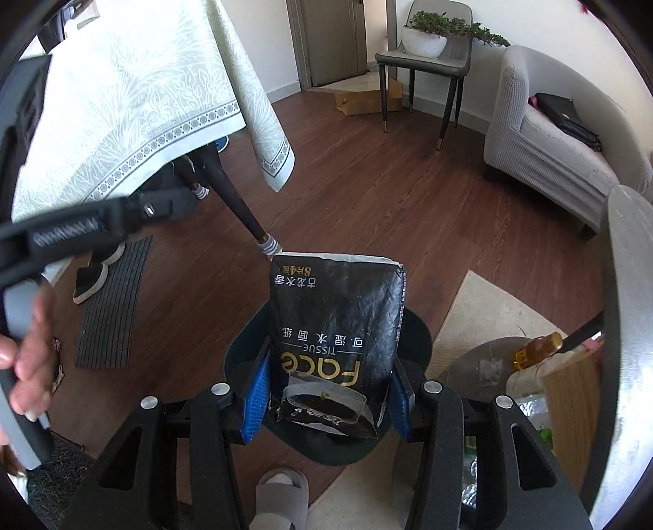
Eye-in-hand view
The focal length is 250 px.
(1) I'd like the distance from the camera to the green bin at (416, 334). In millimeters, please. No need to be exact. Reply in plain English.
Solution: 312 millimetres.
(2) Please tell me the depth of the spot at pixel (236, 255) as seen from the camera. In millimeters, please. No need to be exact. Reply in plain English.
Solution: Approximately 754 millimetres.
(3) What's the depth of the black tissue pack at (336, 338) in this frame, in millimeters? No need to be exact. Reply in plain English.
Solution: Approximately 90 millimetres.
(4) How far away from the viewer does the spot at pixel (323, 165) sit, in millimeters? No need to be exact. Reply in plain English.
Solution: Close to 975 millimetres.
(5) Where along the depth axis is the spot at pixel (363, 129), counting from the camera, in millimeters? No need to be exact. Reply in plain English.
Solution: The spot at pixel (363, 129) sits about 1145 millimetres away.
(6) How much is the distance from the spot at pixel (240, 300) to the green bin at (416, 334), in millimeters? No need to be exact. Reply in plain English.
Solution: Roughly 502 millimetres in a straight line.
